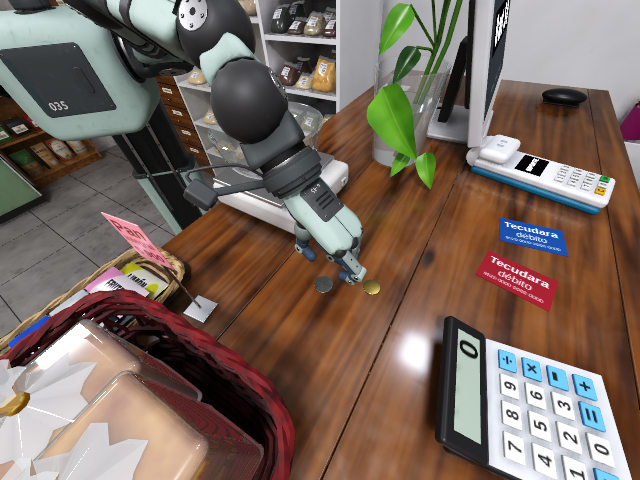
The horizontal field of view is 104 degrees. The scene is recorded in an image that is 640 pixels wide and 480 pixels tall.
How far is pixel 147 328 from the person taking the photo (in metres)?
0.259

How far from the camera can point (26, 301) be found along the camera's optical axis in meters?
1.564

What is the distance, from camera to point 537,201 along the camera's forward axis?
432 mm

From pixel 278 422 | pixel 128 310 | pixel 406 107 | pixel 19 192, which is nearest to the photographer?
pixel 278 422

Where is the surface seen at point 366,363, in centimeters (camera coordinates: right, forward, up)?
(5.1, 27.4, -13.5)

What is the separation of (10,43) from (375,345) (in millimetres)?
835

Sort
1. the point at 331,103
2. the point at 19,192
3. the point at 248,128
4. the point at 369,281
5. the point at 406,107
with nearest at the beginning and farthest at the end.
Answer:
1. the point at 248,128
2. the point at 369,281
3. the point at 406,107
4. the point at 331,103
5. the point at 19,192

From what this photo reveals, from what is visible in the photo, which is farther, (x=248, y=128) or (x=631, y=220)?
(x=631, y=220)

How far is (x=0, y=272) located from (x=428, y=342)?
9.020ft

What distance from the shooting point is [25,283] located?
1.658m

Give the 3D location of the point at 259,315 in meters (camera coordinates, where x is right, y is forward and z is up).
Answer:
(-0.077, 0.318, -0.096)

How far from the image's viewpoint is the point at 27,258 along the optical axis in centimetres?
180.7

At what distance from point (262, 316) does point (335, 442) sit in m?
0.152

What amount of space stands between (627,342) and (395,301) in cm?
24.8

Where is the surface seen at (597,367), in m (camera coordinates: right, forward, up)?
(0.289, 0.260, -0.133)

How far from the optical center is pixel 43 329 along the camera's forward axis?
8.02 inches

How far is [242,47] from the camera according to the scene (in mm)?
214

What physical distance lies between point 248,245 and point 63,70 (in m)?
0.555

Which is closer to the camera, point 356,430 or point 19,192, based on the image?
point 356,430

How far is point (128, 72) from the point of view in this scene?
0.540 meters

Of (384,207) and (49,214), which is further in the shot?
(49,214)

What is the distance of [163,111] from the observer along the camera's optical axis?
31.16 inches

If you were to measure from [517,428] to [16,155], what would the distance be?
3659 mm
